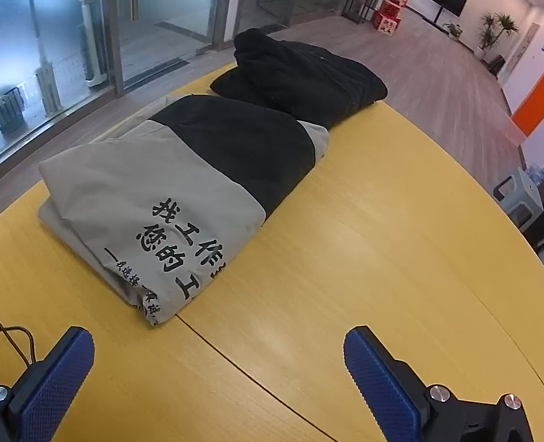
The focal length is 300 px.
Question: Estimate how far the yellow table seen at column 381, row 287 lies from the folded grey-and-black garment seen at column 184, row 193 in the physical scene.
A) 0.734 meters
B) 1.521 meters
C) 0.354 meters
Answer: C

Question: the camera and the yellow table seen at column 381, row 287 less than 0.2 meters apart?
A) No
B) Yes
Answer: A

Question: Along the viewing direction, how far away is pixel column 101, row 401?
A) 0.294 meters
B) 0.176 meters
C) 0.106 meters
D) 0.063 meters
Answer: A

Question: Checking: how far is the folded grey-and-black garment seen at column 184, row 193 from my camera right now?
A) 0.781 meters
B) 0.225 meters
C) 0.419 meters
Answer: C

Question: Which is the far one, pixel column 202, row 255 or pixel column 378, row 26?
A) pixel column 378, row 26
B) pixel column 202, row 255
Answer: A

